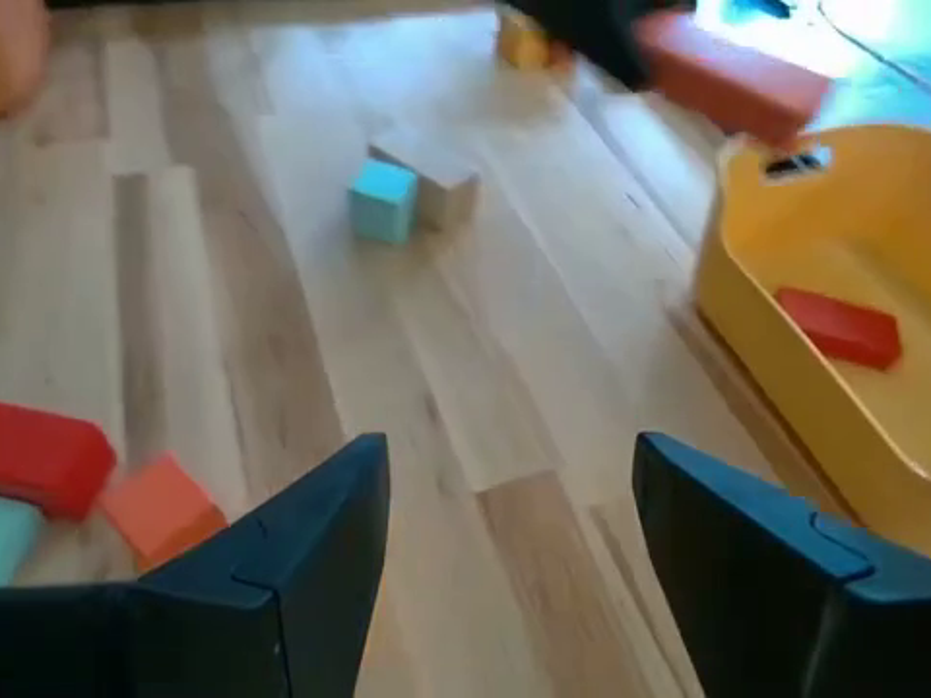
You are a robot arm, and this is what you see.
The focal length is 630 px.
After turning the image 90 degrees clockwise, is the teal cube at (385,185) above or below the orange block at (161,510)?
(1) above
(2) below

(2) below

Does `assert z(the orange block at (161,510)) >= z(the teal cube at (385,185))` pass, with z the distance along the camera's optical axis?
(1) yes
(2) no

(2) no

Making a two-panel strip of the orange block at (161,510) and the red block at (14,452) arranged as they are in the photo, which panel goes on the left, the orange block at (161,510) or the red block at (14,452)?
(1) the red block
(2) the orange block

(1) the red block

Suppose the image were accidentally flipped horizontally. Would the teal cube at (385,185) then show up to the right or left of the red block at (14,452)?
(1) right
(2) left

(2) left

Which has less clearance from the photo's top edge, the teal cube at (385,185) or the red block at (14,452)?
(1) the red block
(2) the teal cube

(2) the teal cube

